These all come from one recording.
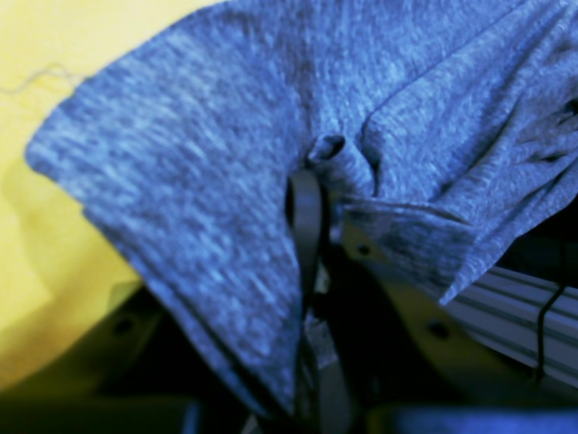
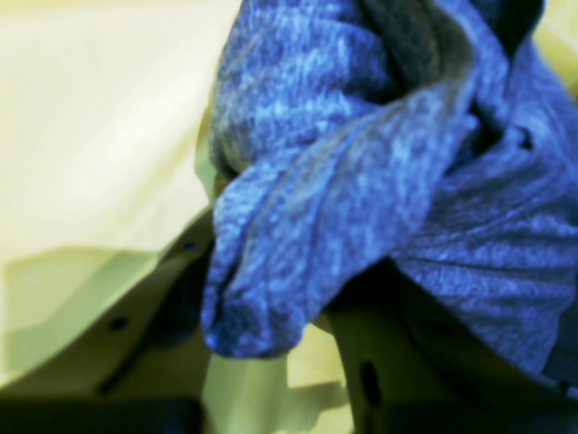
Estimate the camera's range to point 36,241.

99mm

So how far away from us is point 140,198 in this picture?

111mm

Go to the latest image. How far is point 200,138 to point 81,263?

58mm

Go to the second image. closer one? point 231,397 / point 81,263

Point 81,263

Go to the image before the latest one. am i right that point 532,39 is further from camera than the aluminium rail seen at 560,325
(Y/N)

N

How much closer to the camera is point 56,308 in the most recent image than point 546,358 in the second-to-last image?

195mm

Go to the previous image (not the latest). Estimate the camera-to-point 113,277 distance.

102mm

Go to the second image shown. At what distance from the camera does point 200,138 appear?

120mm

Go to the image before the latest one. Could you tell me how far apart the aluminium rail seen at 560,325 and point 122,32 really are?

370mm

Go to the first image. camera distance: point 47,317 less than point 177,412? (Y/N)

N

